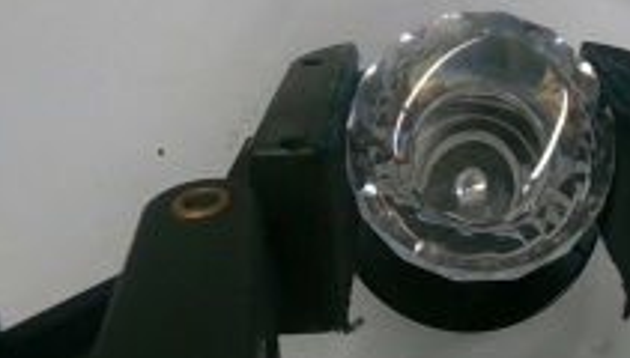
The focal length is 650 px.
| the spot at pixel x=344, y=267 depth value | 8.9 centimetres |
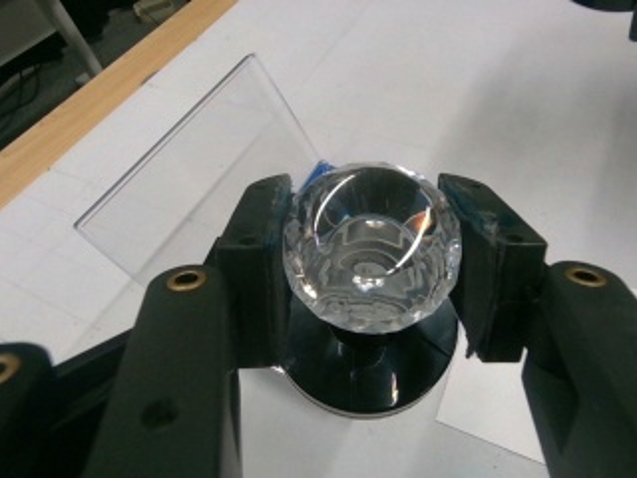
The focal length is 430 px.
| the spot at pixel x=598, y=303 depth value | 6.7 centimetres |
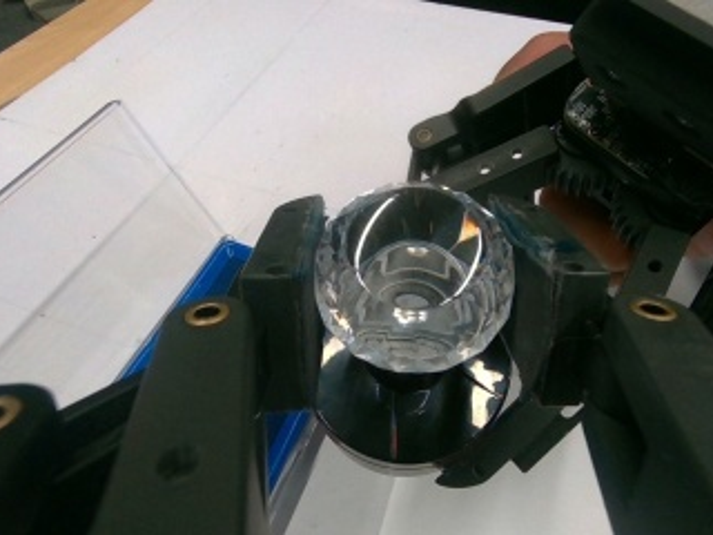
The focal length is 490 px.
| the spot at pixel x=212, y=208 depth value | 29.8 centimetres |
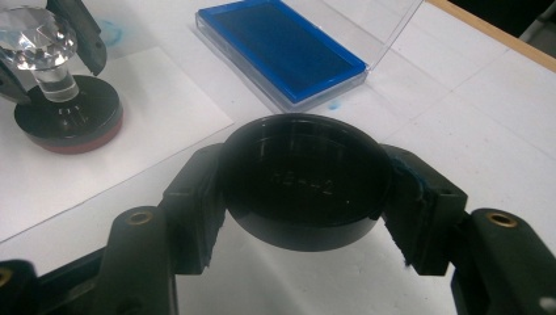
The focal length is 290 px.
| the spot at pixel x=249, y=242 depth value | 15.0 centimetres |
